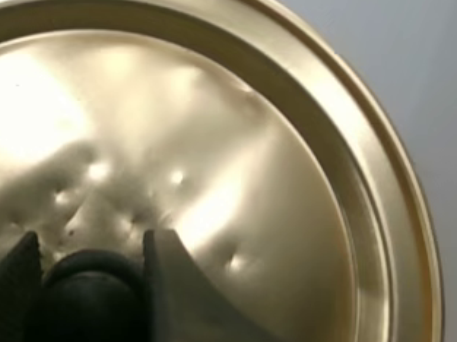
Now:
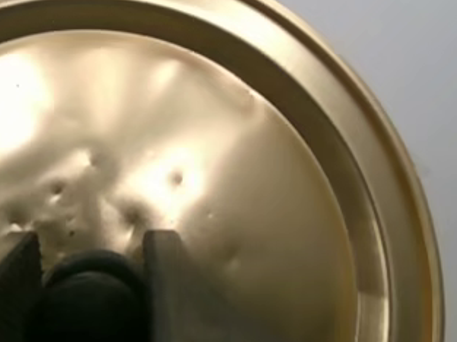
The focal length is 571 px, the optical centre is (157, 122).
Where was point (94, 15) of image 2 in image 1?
moved
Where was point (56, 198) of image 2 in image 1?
moved
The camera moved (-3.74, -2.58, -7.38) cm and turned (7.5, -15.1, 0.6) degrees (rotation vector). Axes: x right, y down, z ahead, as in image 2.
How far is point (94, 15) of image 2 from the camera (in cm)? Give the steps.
In image 1: it moved, so can't triangulate
Estimated depth ≈ 15.8 cm
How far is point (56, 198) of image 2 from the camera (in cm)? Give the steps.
In image 1: it moved, so can't triangulate
Estimated depth ≈ 14.7 cm
